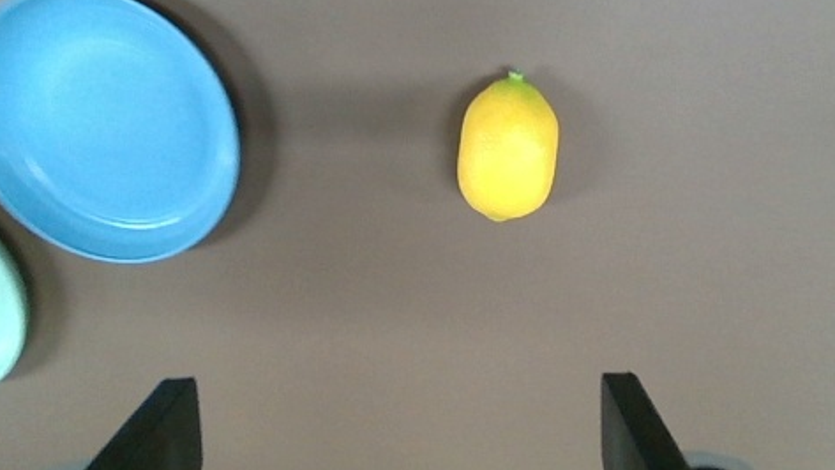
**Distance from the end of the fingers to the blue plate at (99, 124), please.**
0.400 meters

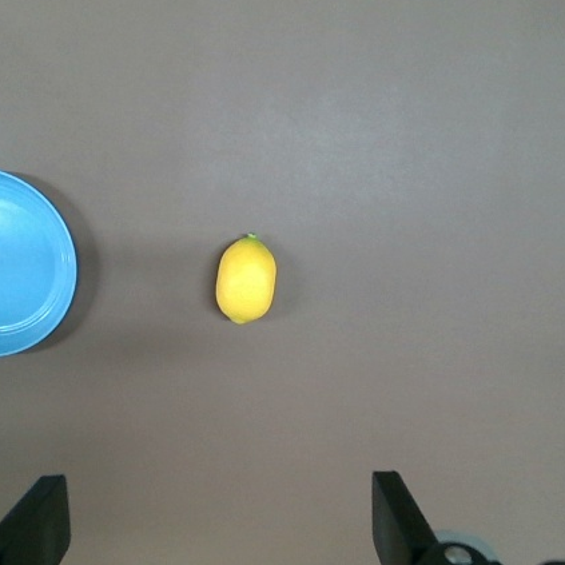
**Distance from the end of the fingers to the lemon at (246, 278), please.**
0.350 meters

